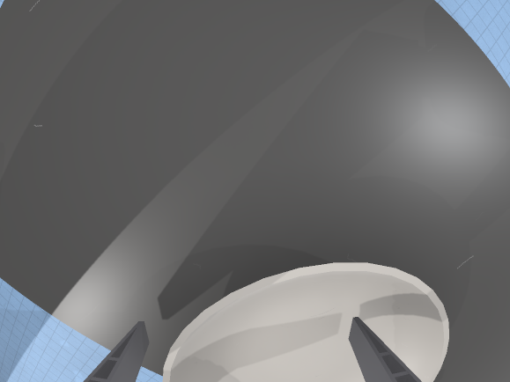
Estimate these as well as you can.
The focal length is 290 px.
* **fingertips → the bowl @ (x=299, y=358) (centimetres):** 3.4
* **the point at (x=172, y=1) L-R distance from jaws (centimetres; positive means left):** +2.9
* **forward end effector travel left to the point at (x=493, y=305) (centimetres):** 1.2
